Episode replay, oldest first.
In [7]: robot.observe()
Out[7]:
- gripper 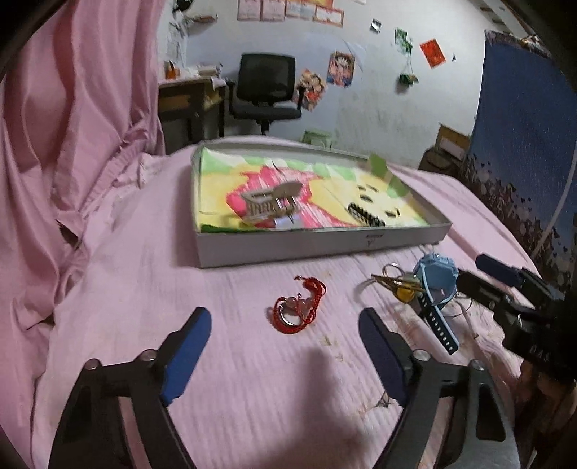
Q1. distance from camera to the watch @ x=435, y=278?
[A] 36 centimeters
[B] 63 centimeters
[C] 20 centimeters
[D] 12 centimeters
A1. [C]

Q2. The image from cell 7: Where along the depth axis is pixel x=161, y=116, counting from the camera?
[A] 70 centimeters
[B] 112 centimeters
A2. [A]

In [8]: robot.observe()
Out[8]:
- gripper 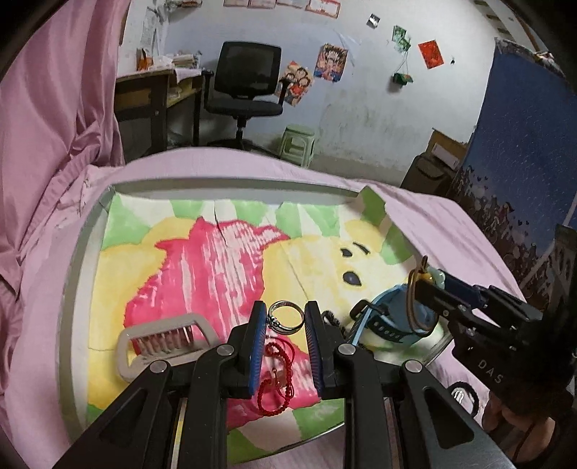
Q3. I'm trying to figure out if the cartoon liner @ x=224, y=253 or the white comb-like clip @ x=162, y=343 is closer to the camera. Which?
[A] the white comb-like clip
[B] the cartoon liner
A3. [A]

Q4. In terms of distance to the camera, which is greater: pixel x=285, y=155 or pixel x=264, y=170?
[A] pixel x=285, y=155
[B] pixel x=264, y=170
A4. [A]

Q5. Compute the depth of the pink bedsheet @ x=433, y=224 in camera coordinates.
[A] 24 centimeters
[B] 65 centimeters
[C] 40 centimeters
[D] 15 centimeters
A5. [C]

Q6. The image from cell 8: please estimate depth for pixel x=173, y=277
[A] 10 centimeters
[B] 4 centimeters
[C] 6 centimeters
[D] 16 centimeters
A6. [D]

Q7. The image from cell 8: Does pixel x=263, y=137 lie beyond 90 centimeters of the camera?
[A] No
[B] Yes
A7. [B]

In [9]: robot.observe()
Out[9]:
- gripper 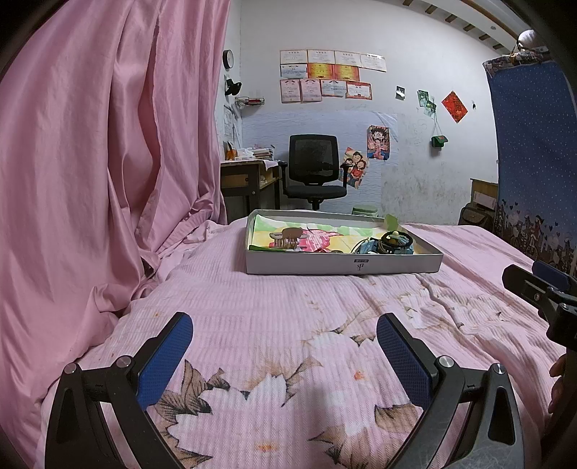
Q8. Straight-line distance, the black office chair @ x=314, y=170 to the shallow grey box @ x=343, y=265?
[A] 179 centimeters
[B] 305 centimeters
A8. [A]

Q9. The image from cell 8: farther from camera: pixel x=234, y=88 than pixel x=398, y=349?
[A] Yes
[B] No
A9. [A]

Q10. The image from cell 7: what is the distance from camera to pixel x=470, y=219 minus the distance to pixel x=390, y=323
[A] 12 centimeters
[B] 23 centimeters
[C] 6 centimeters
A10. [B]

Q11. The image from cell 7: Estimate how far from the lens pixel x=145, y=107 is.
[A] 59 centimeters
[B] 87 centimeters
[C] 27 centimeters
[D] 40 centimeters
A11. [A]

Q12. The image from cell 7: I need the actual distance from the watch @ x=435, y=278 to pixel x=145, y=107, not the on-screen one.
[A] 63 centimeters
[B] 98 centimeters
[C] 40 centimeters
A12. [B]

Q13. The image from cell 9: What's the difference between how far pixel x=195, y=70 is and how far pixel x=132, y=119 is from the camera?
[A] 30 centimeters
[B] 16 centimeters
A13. [A]

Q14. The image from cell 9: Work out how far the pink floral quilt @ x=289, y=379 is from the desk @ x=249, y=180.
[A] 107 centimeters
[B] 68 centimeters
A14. [A]

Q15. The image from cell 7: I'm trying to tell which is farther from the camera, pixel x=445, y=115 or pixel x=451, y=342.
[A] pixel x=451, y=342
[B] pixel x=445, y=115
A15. [B]

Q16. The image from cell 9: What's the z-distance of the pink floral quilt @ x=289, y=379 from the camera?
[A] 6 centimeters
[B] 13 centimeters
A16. [B]

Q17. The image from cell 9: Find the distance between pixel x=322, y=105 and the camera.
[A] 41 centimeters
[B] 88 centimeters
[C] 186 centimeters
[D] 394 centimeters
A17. [C]

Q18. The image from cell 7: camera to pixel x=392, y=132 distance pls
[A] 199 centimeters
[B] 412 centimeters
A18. [A]

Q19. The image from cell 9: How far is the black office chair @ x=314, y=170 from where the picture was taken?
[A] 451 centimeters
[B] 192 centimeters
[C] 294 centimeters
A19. [B]

